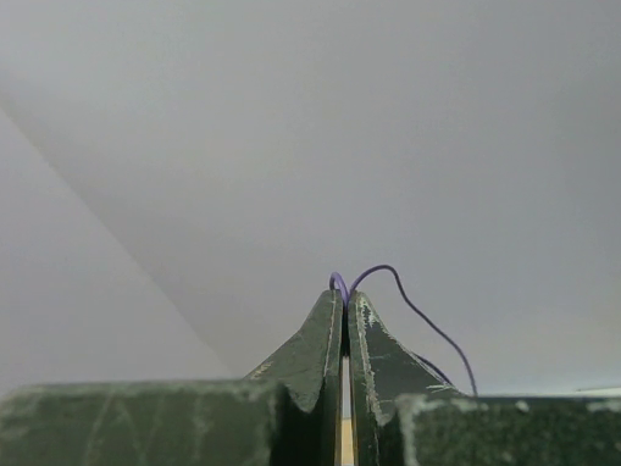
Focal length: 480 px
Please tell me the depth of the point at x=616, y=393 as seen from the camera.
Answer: Roughly 32 mm from the viewpoint.
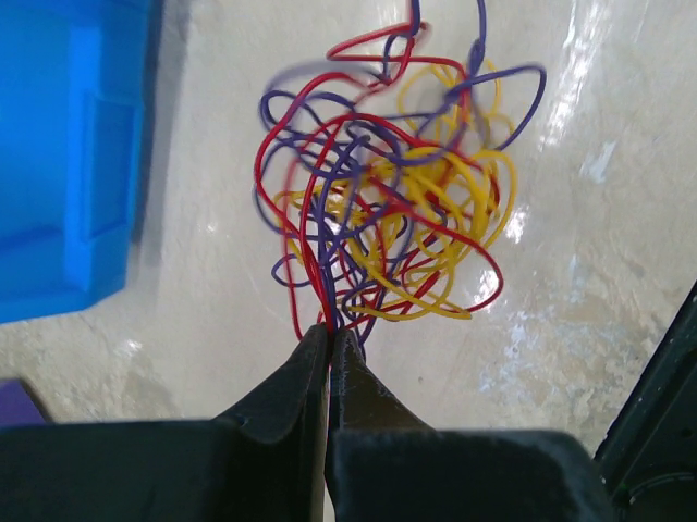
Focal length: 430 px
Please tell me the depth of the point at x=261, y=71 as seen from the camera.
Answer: Roughly 224 mm from the viewpoint.
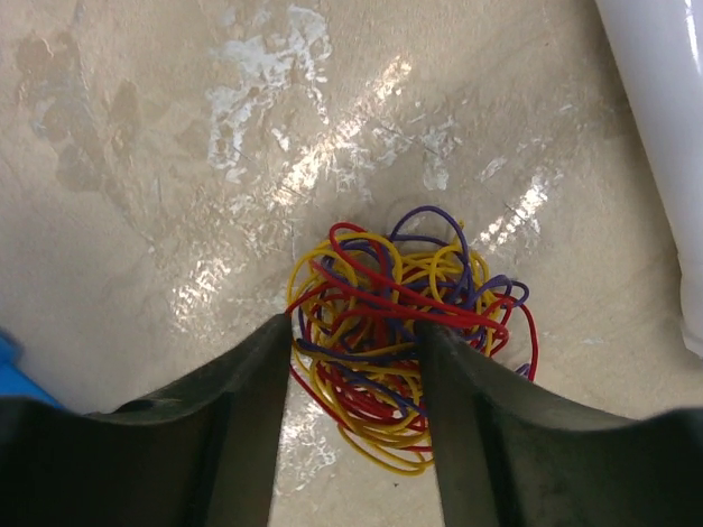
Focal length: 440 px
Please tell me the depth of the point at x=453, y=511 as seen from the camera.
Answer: Roughly 95 mm from the viewpoint.
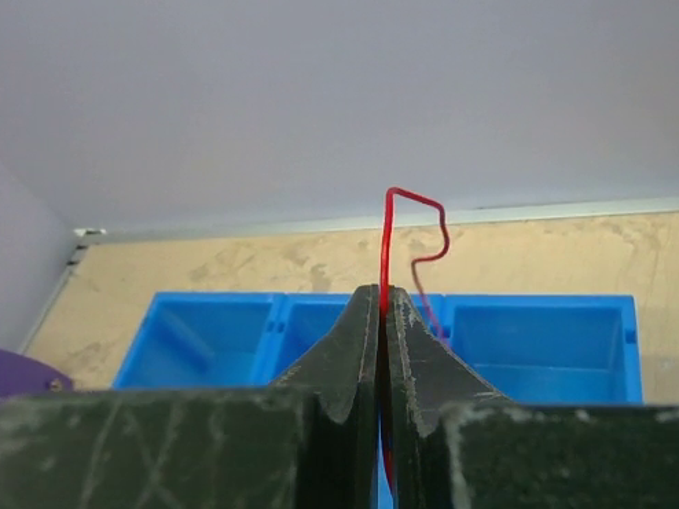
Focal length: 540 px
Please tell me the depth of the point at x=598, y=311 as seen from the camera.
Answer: Roughly 414 mm from the viewpoint.
